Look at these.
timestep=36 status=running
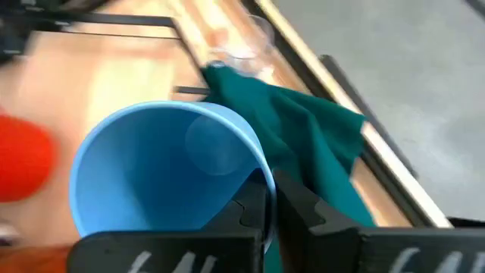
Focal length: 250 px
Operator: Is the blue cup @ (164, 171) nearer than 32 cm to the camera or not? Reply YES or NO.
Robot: YES
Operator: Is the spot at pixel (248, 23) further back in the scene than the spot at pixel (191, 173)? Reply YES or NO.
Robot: YES
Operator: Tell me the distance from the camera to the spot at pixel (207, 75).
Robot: approx. 41.5 cm
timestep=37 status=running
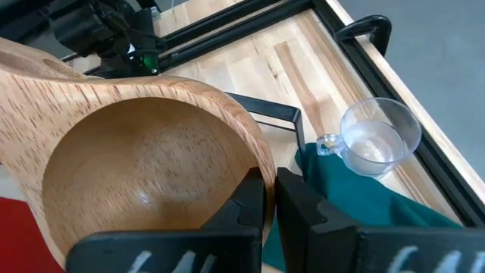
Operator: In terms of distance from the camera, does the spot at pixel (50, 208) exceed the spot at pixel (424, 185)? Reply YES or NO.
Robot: NO
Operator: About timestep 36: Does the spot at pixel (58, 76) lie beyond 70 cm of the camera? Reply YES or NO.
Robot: NO
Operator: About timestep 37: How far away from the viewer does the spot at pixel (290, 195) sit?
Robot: approx. 7.7 cm
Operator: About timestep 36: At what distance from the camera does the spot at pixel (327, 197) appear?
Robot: approx. 30.0 cm
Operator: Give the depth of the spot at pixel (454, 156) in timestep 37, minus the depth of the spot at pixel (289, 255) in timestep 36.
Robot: 20.8 cm
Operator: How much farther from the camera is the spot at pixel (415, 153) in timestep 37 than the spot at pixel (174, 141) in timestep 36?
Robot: 15.5 cm
